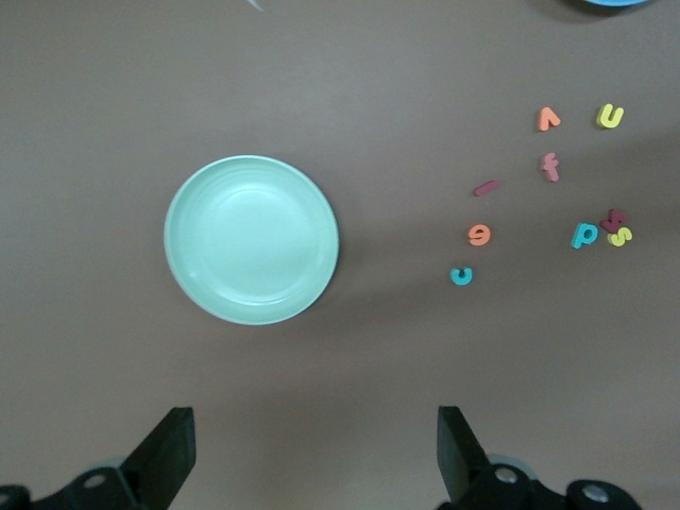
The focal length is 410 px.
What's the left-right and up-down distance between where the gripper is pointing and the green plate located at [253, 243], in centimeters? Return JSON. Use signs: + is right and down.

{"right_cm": -9.7, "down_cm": -5.2}

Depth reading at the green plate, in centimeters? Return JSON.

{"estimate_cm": 48.9}

